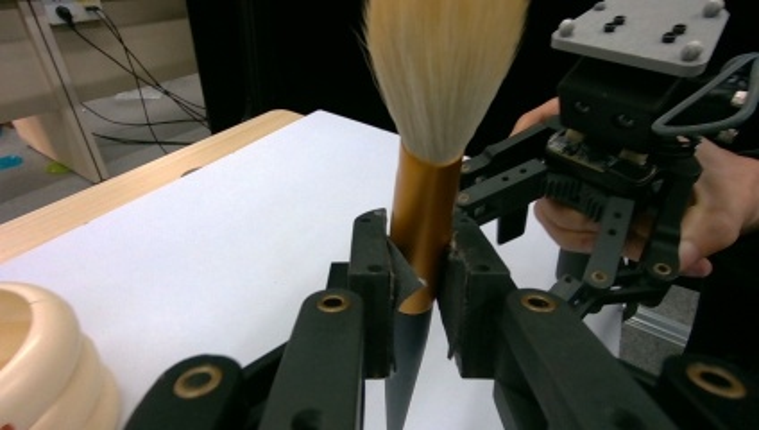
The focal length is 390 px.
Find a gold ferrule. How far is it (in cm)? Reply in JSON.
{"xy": [425, 181], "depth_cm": 8.4}
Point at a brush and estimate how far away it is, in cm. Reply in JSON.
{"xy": [441, 42], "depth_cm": 6.5}
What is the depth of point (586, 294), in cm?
14.4
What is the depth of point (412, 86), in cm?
7.2
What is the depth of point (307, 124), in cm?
62.5
